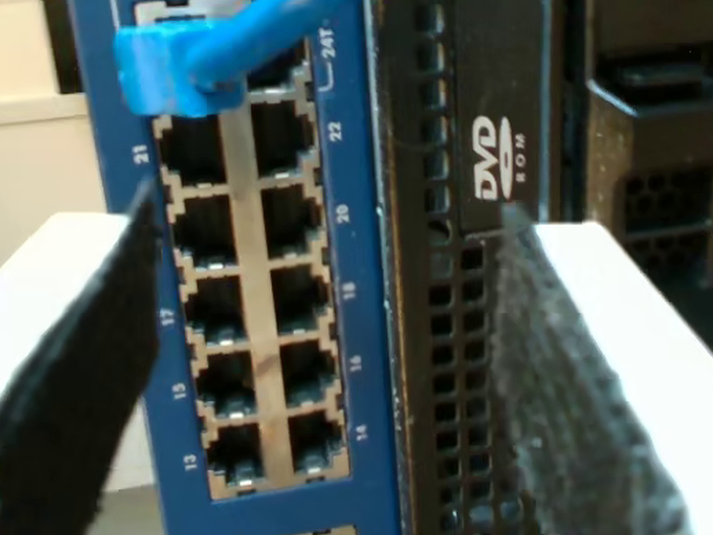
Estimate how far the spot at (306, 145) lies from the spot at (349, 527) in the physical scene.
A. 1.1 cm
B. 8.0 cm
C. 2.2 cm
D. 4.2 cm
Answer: B. 8.0 cm
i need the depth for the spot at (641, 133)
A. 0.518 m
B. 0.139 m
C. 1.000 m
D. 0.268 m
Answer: B. 0.139 m
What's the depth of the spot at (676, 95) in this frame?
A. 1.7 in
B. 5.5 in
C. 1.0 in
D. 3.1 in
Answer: B. 5.5 in
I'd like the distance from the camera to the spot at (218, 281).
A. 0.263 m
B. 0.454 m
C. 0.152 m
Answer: C. 0.152 m
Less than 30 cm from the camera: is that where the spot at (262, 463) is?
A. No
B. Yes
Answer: B. Yes
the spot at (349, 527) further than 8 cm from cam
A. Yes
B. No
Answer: A. Yes
